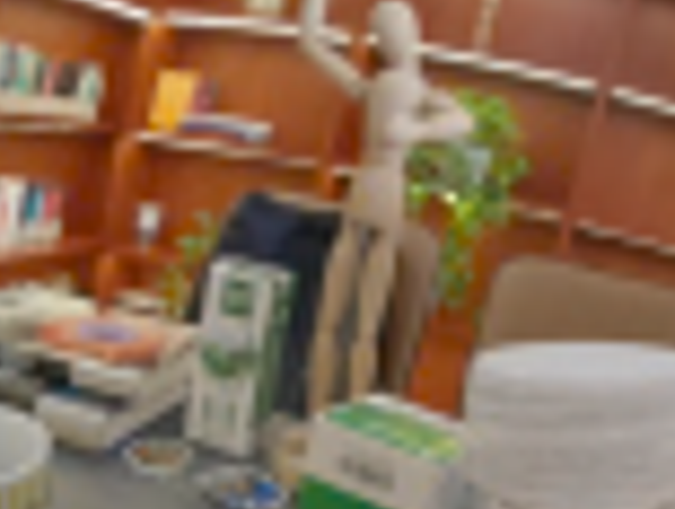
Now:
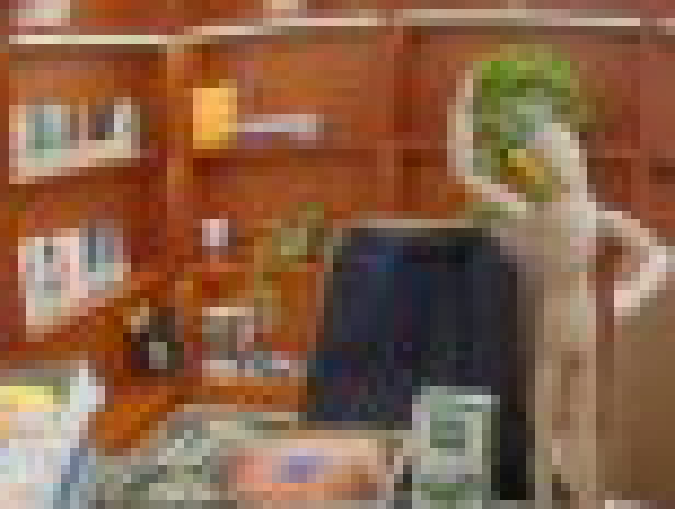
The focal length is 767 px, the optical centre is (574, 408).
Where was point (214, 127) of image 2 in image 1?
[171, 113]
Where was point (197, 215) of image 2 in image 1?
[136, 197]
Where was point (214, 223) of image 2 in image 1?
[150, 209]
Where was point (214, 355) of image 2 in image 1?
hidden
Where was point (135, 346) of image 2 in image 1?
hidden
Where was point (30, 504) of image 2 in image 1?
out of view
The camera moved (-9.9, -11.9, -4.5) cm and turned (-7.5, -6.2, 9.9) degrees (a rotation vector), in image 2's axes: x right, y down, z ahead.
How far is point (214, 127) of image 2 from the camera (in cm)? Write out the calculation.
Match in image 1: (171, 113)
Lens distortion: too large to triangulate
Depth by eye ≈ 223.6 cm
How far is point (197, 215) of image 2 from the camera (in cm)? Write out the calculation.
Match in image 1: (136, 197)
Lens distortion: too large to triangulate
Depth by eye ≈ 243.4 cm
